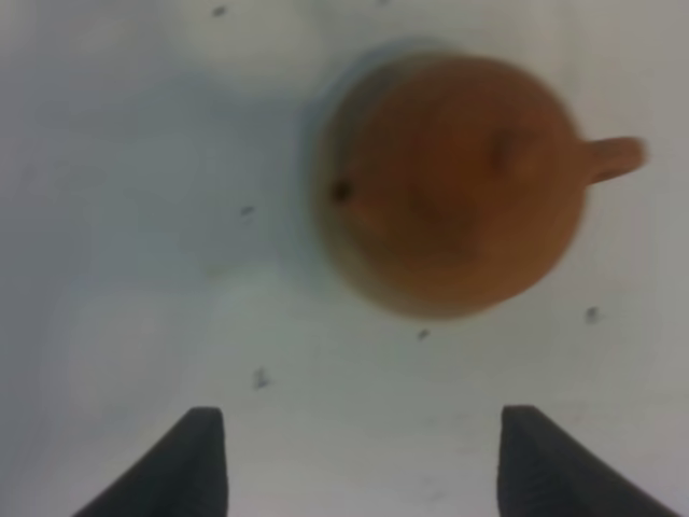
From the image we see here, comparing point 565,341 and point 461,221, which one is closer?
point 461,221

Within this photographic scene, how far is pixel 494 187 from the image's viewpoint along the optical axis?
0.676ft

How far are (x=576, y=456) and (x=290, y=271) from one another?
0.627 feet

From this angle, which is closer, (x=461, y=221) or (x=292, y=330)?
(x=461, y=221)

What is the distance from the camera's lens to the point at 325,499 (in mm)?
274

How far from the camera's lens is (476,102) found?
0.21 meters

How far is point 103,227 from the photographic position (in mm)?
265

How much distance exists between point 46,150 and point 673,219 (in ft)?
0.92

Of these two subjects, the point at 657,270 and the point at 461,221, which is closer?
the point at 461,221

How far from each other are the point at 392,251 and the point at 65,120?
144mm

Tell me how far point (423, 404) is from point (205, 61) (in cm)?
17.3

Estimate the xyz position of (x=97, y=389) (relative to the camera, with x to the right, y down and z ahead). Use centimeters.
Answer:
(-9.7, 5.3, 26.1)

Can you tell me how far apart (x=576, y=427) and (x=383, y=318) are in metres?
0.10

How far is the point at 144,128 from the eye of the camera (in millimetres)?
271

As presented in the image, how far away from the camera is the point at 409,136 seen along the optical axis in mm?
213

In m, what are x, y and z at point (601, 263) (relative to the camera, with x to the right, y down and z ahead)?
(0.119, 0.004, 0.305)

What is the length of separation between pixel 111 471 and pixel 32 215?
10.5cm

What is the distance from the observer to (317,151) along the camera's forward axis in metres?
0.28

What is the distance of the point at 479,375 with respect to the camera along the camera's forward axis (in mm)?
290

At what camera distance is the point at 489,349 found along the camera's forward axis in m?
0.29

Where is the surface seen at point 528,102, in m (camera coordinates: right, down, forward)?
(0.061, -0.050, 0.217)
